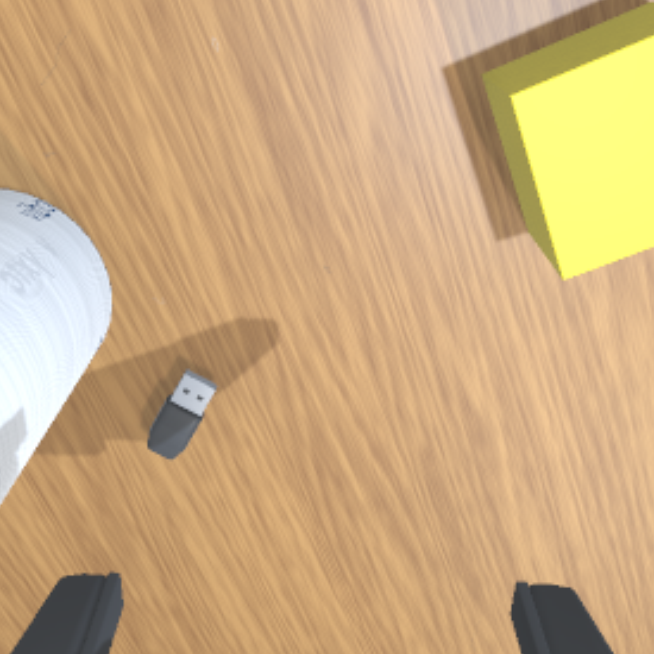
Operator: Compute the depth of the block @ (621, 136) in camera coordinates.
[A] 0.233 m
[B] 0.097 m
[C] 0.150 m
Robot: [A]
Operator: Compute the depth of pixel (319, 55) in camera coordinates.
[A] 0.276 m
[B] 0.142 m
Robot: [A]
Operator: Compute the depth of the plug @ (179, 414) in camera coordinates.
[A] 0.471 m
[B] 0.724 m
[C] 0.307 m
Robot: [C]
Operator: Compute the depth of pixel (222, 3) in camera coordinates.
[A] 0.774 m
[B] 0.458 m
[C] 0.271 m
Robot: [C]
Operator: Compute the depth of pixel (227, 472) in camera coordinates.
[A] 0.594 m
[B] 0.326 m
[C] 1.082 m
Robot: [B]
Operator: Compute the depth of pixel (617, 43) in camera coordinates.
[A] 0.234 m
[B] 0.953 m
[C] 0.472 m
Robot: [A]
